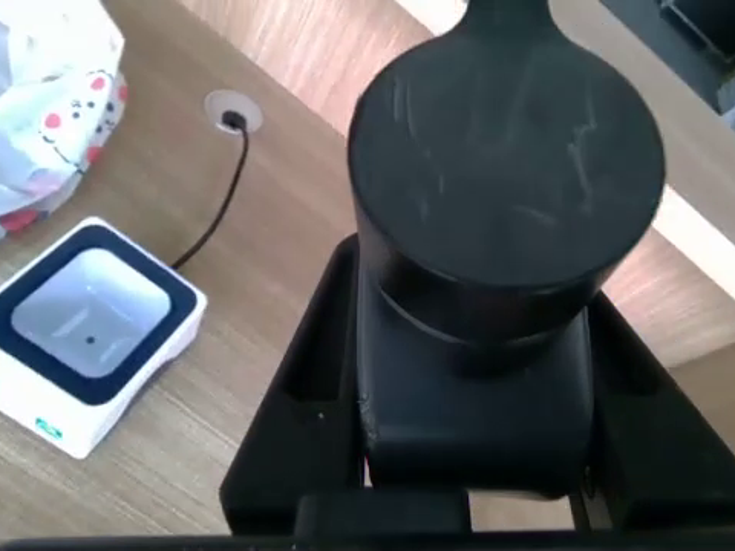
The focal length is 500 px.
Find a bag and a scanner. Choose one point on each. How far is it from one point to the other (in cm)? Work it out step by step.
Bag: at (8, 107), depth ≈ 34.5 cm
Scanner: at (77, 328), depth ≈ 30.8 cm
Gap in the image plane ≈ 16.6 cm
Depth gap = 34.5 - 30.8 = 3.7 cm
Straight-line distance = √(gap in the image plane² + depth gap²) = √(16.6² + 3.7²) = 17.0 cm
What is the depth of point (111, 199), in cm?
39.7
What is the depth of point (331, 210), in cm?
50.9
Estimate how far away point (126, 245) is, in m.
0.350
